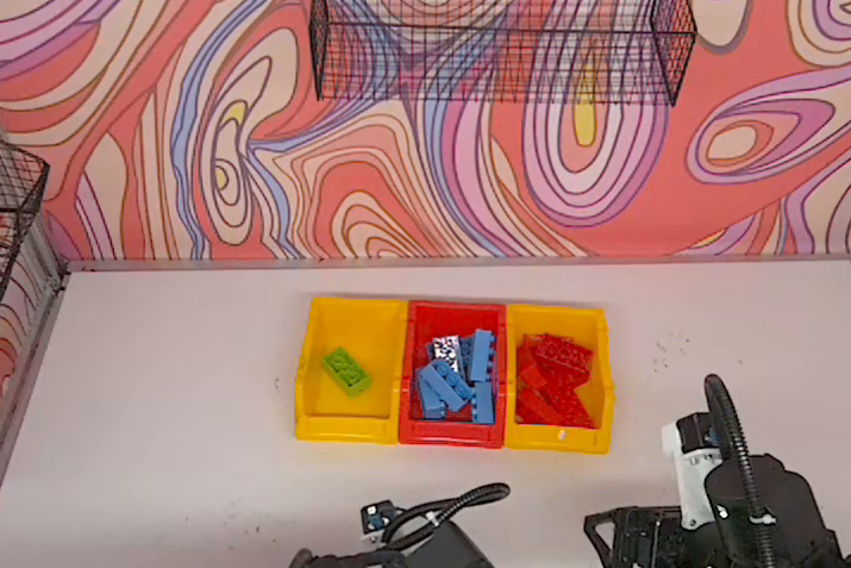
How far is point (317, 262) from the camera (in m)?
1.275
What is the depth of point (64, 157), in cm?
114.9
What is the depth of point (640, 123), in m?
1.134
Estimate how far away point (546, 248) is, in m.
1.282
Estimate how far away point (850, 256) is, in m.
1.292
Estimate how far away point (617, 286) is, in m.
1.241
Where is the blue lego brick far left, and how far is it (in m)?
(442, 387), 1.038 m
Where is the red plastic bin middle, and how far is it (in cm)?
(425, 320), 106.9 cm
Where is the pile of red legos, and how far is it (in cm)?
(552, 369), 108.7 cm
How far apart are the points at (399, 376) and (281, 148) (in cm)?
36.4
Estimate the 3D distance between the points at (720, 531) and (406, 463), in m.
0.451
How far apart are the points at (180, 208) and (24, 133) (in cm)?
21.4
